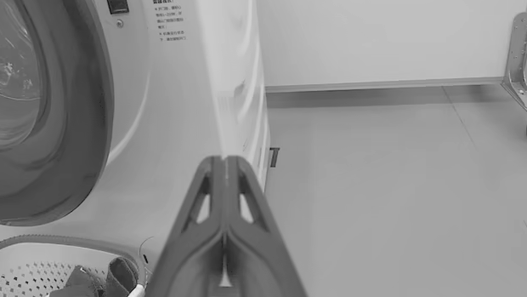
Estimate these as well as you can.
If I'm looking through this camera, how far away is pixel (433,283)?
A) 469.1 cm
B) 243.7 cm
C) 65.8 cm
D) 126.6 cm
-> C) 65.8 cm
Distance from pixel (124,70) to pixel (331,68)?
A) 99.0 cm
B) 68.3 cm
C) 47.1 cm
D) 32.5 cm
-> B) 68.3 cm
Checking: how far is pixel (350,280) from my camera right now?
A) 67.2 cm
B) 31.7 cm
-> A) 67.2 cm
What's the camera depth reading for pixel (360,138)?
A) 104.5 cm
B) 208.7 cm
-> A) 104.5 cm
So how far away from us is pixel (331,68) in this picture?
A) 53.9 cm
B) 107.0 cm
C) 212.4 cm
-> B) 107.0 cm
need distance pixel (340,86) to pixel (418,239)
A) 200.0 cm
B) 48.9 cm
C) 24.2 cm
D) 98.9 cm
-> B) 48.9 cm
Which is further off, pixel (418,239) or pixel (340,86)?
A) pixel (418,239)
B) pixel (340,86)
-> B) pixel (340,86)
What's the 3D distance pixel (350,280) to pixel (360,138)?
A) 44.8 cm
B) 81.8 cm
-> A) 44.8 cm
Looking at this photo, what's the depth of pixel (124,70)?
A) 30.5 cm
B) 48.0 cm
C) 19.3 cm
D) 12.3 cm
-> B) 48.0 cm
